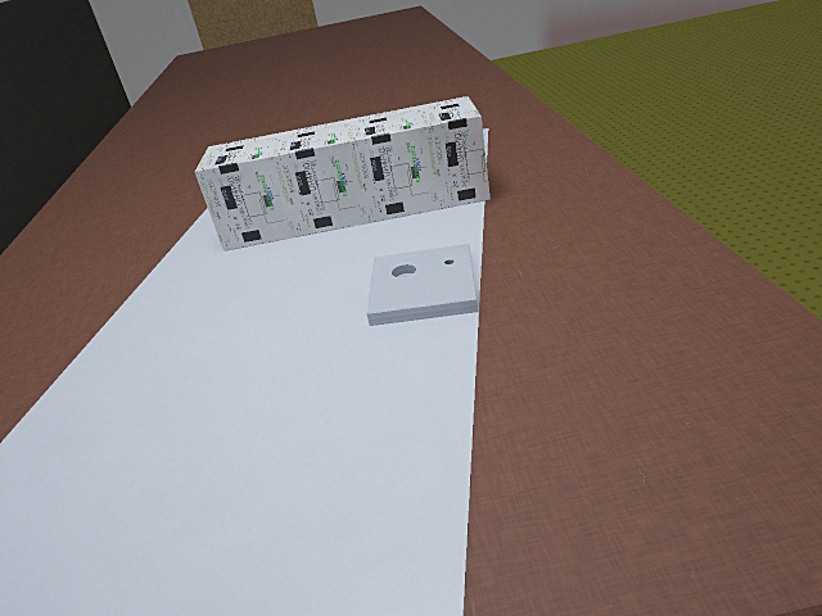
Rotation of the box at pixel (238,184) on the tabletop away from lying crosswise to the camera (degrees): 5
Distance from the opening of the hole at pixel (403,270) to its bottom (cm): 0.7
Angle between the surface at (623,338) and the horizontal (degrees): 0
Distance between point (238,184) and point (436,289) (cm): 19.3
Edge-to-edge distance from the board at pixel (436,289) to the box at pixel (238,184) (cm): 7.7
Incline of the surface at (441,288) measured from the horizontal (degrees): 0
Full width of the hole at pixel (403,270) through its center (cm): 1.6
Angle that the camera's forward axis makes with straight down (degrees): 58
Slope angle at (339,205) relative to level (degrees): 90
